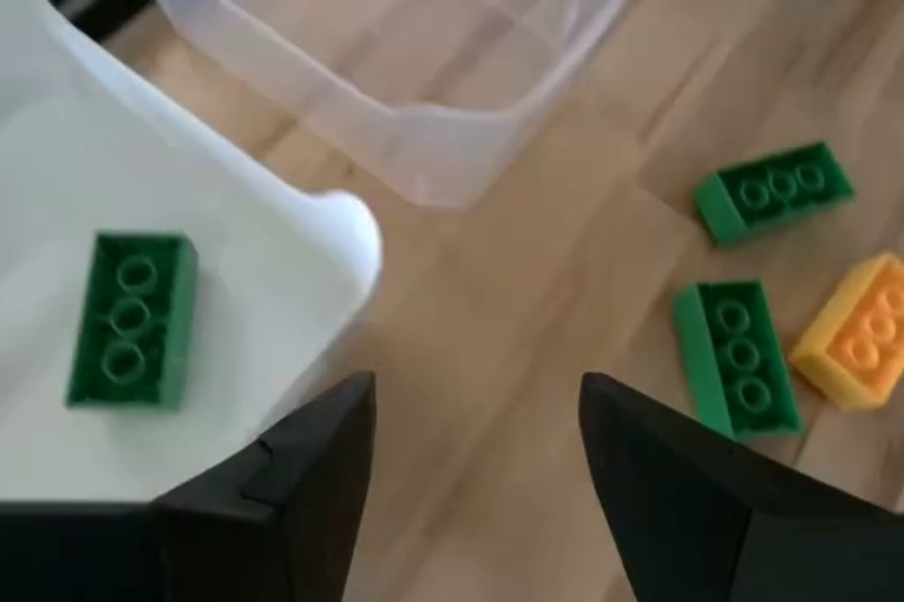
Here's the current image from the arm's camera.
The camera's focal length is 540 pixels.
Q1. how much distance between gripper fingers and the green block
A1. 15.1 cm

